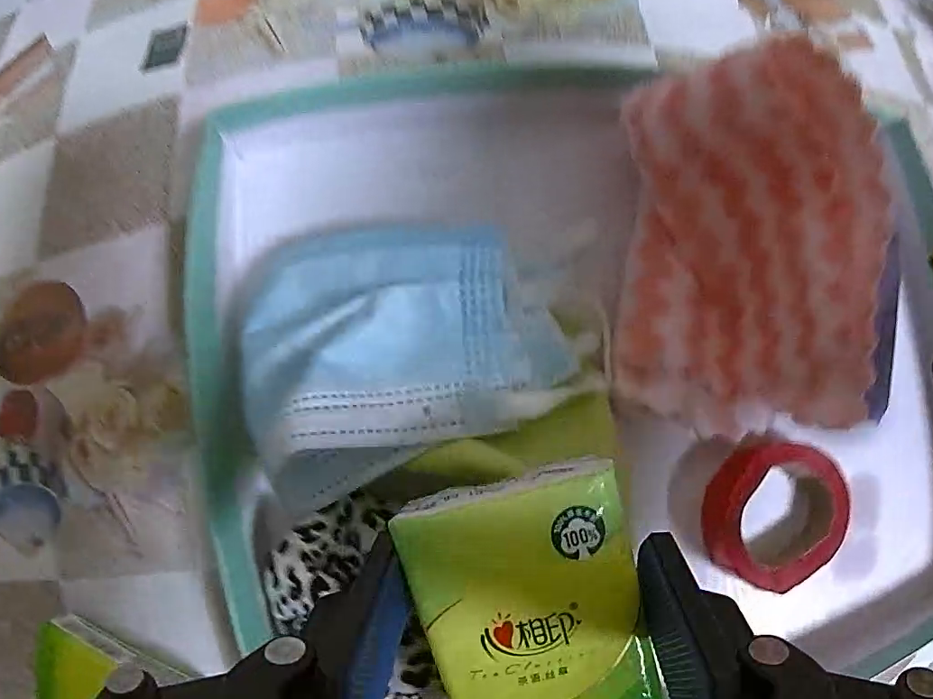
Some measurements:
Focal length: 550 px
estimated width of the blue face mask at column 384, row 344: 85 mm
